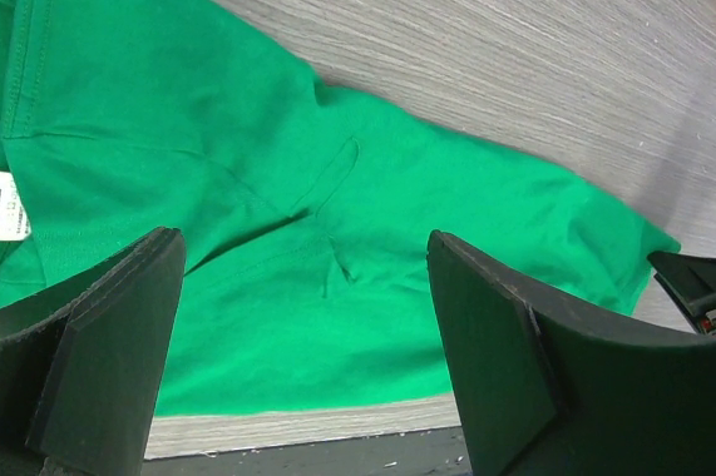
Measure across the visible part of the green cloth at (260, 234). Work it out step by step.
Physical span ≈ 21.2 cm
Edge pixels: (171, 414), (335, 87)
Span in pixels = √((335 − 171)² + (414 − 87)²) = 366 px
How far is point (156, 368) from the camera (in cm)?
12.0
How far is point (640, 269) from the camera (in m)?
0.48
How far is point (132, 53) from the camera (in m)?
0.21
